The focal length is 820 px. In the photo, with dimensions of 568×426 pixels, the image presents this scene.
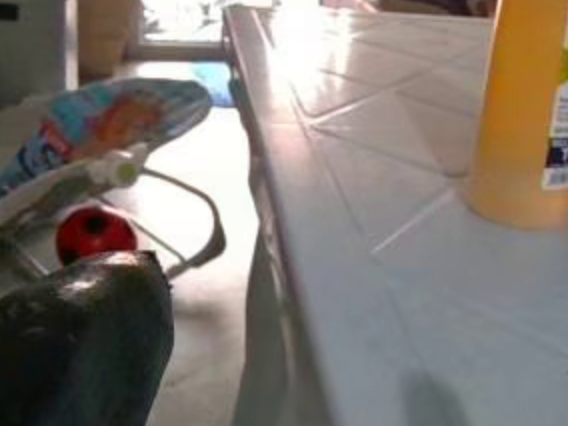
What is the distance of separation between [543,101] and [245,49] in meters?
0.338

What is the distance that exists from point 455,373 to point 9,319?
20.0 centimetres

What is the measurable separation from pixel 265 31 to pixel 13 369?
2.140 feet

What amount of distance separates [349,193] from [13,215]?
1.058 meters

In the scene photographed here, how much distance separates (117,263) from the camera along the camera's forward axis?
9.4 cm

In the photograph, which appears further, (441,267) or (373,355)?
(441,267)

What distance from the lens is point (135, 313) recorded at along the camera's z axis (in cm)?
9.0

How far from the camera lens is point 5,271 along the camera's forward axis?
1449mm

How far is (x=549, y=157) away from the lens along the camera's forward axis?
0.347 metres

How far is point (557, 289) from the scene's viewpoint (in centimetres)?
31.4

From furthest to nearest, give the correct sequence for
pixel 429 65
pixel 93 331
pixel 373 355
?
pixel 429 65, pixel 373 355, pixel 93 331

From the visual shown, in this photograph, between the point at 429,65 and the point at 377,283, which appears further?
the point at 429,65

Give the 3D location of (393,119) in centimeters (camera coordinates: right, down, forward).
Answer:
(6.8, -5.9, 50.4)

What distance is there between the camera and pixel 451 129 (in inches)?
19.45

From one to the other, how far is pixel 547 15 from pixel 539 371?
0.151 metres

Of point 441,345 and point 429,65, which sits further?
point 429,65

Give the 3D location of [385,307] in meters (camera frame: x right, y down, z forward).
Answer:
(0.037, 0.034, 0.294)

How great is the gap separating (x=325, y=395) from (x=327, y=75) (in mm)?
373

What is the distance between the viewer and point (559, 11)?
32.4 centimetres

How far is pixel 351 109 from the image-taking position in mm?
516

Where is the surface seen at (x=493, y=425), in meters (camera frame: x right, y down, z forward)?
(0.062, 0.063, 0.234)

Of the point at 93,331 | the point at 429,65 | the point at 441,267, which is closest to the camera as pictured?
the point at 93,331

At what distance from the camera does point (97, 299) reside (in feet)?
0.271
